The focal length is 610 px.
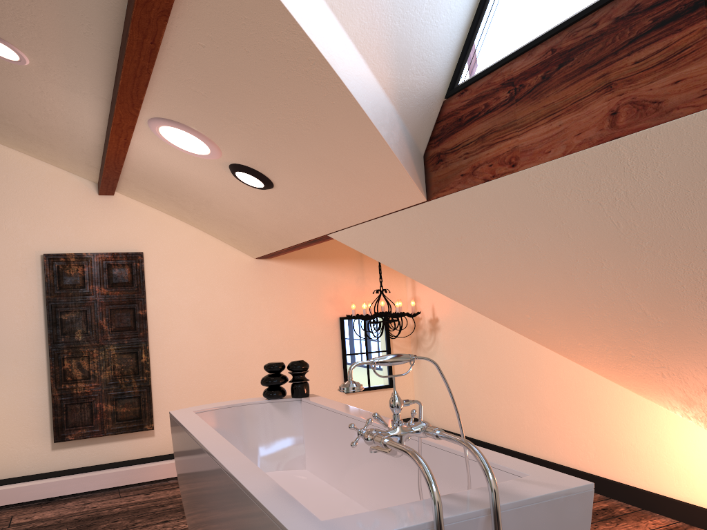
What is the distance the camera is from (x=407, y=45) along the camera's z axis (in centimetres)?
209

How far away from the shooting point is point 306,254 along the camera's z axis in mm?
4993

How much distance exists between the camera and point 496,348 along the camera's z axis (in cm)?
427

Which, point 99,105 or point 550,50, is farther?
point 99,105

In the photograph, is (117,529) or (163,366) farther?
(163,366)

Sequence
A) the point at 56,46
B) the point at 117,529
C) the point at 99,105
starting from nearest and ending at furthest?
the point at 56,46, the point at 99,105, the point at 117,529

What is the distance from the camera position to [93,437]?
4.23m

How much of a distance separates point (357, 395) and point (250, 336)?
105 centimetres

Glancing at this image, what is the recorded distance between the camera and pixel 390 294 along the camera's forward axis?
208 inches

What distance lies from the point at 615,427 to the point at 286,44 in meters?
2.70

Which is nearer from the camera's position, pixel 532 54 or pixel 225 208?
pixel 532 54

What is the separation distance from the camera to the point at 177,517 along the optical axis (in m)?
3.52

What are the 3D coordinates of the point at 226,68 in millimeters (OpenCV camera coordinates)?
(-434, -753, 2084)

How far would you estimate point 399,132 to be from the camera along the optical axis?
2259mm

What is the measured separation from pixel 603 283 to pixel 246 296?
10.5 feet

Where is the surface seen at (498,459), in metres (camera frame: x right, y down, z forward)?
(0.45, 0.53, 1.90)

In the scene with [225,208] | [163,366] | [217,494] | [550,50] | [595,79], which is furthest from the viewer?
[163,366]

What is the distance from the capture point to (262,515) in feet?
5.30

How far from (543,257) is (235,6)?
1.30m

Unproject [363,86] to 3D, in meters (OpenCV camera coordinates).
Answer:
(0.03, -0.67, 2.02)

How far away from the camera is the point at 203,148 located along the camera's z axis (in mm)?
2864

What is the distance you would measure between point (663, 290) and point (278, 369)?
207 cm

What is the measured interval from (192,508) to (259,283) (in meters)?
2.30
